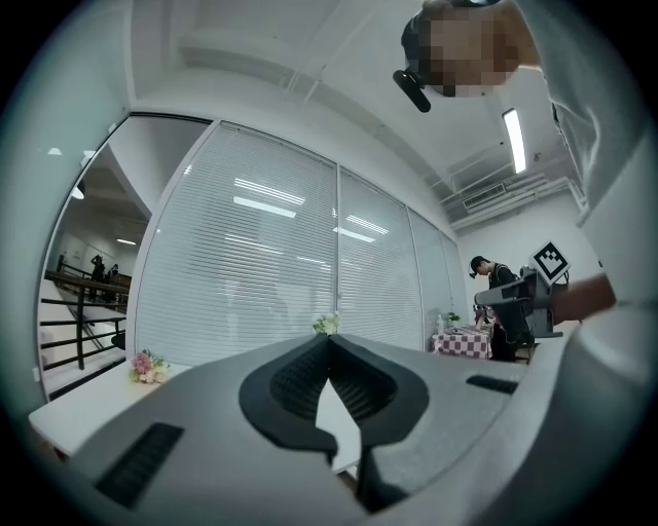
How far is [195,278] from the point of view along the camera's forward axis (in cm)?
61.8

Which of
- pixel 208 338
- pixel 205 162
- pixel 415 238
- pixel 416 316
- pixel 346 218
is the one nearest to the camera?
pixel 208 338

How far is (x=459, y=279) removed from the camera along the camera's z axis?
259.8 centimetres

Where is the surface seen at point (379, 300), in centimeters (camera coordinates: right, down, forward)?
(42.1, 30.4, 121.1)

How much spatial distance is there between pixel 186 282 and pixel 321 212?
959 millimetres

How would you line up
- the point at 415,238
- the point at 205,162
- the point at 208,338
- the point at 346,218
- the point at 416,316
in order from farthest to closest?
the point at 415,238 > the point at 416,316 > the point at 346,218 > the point at 205,162 > the point at 208,338

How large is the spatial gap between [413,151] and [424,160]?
30.9 centimetres

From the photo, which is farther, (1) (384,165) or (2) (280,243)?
(1) (384,165)

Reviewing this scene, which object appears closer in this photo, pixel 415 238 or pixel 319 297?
pixel 319 297

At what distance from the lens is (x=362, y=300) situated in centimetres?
111.3

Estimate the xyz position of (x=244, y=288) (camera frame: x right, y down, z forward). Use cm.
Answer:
(-43.1, 12.9, 73.7)

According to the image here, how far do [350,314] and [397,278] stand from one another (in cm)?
67.4

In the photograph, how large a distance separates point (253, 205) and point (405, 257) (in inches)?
59.54

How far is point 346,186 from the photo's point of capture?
1371mm

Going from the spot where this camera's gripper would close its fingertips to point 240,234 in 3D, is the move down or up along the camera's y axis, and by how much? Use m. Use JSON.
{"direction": "up", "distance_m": 0.213}

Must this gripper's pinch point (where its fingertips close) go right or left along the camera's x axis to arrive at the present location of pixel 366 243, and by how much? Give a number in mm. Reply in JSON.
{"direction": "right", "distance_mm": 318}

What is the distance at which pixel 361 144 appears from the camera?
1766 millimetres

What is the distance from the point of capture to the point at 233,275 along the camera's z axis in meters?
0.72

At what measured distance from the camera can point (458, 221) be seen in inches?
117.18

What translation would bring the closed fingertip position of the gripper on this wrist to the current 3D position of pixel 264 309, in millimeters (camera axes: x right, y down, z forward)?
(-340, 191, 652)

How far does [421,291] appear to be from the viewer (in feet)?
5.27

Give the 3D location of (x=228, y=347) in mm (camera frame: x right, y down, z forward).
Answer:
(-476, 406, 616)

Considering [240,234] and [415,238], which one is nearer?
[240,234]

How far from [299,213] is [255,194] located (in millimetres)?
317

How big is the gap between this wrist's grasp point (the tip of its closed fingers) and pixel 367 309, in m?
1.09

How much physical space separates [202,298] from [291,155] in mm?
1242

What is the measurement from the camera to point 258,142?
3.299ft
